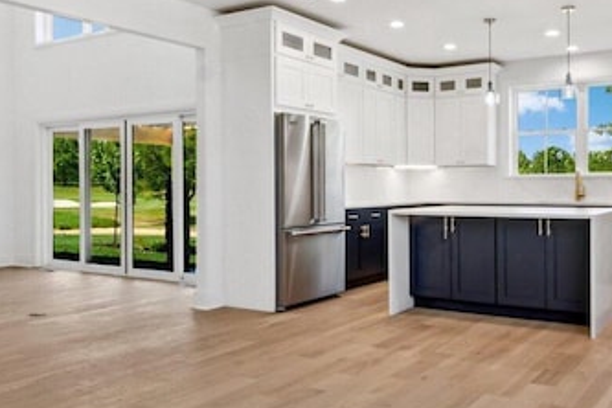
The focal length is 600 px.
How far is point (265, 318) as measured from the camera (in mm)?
5456

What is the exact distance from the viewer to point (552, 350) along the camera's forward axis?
13.0 ft

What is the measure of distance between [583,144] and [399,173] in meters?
2.65

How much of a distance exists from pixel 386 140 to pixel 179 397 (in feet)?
17.0

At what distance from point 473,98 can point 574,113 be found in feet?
4.45

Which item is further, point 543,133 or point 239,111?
point 543,133

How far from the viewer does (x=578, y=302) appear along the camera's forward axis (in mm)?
4530

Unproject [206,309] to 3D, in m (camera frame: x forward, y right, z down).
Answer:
(6.01, -0.91, 1.01)

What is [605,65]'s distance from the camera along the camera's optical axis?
7.09 metres

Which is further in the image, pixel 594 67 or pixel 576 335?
pixel 594 67

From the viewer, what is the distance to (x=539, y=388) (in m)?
3.23

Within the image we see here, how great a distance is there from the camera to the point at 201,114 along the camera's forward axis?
243 inches

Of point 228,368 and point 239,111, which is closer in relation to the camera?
point 228,368

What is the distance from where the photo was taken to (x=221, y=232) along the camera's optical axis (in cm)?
617

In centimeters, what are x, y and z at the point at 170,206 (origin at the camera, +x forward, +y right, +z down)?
(822, -170, 4)

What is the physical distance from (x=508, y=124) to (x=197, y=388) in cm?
593

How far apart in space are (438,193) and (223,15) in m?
4.14

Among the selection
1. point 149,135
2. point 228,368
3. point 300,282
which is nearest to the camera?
point 228,368

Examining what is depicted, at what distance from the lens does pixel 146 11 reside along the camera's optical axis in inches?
218

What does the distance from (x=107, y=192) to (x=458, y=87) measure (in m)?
5.07

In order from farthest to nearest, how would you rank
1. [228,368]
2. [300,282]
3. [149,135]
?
[149,135] → [300,282] → [228,368]

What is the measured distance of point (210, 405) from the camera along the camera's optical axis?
3.30 metres

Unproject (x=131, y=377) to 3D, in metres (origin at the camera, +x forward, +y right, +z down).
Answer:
(3.89, -1.03, 1.05)
